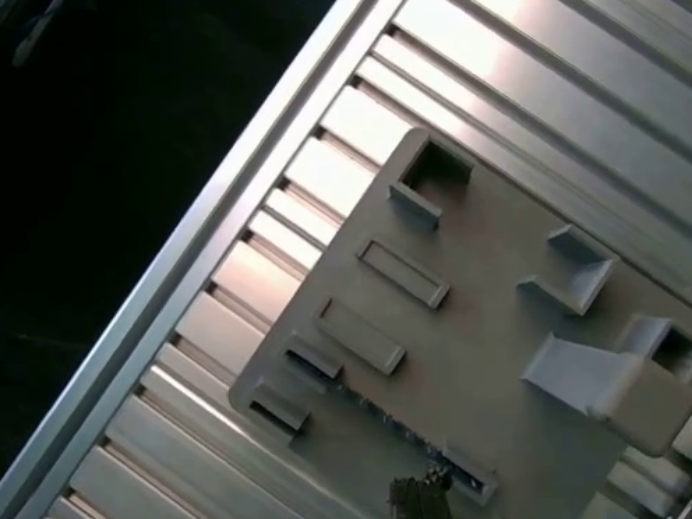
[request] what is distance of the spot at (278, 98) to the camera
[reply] In this image, the depth of the spot at (278, 98) is roughly 14.1 inches.
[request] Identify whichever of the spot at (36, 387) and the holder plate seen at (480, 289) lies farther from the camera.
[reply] Looking at the spot at (36, 387) and the holder plate seen at (480, 289), the one further back is the spot at (36, 387).
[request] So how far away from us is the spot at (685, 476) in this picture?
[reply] The spot at (685, 476) has a depth from the camera of 12.5 inches.
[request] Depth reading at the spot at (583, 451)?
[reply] The image puts the spot at (583, 451) at a depth of 12.6 inches.
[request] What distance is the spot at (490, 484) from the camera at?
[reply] From the lens, the spot at (490, 484) is about 11.8 inches away.
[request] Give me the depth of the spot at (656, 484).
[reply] From the lens, the spot at (656, 484) is about 12.5 inches away.
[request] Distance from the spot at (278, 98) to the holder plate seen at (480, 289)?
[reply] The actual distance between the holder plate seen at (480, 289) and the spot at (278, 98) is close to 6.9 inches.
